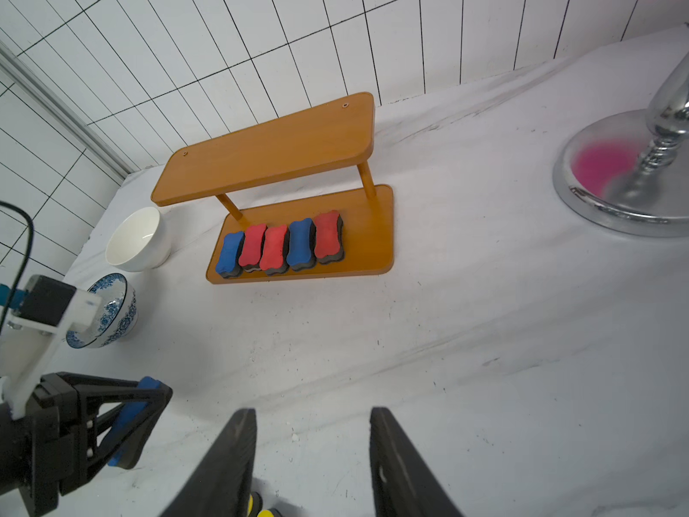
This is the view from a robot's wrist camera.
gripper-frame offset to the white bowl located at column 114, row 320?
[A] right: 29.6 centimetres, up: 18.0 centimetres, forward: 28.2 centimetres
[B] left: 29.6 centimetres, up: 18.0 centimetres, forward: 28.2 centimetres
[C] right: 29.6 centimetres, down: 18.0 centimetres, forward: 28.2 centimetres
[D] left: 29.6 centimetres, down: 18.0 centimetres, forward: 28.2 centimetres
[D] left: 29.6 centimetres, down: 18.0 centimetres, forward: 28.2 centimetres
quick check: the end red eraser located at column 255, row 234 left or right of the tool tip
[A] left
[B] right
[A] left
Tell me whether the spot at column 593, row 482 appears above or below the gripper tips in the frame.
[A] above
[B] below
[B] below
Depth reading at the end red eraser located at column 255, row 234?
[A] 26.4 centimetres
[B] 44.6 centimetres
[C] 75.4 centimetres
[B] 44.6 centimetres
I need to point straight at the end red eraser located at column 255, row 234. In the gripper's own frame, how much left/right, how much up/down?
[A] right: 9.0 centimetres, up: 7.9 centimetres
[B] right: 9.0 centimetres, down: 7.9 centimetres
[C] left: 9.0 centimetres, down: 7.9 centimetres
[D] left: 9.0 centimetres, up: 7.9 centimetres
[C] left: 9.0 centimetres, down: 7.9 centimetres
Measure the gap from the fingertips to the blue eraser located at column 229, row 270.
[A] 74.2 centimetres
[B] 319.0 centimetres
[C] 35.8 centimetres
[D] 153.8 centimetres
[C] 35.8 centimetres
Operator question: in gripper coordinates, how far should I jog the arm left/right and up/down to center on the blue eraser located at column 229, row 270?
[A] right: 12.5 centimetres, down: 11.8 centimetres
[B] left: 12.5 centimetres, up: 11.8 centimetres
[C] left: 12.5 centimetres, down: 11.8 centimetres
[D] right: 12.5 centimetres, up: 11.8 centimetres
[C] left: 12.5 centimetres, down: 11.8 centimetres
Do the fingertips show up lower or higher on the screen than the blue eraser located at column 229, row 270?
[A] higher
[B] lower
[B] lower
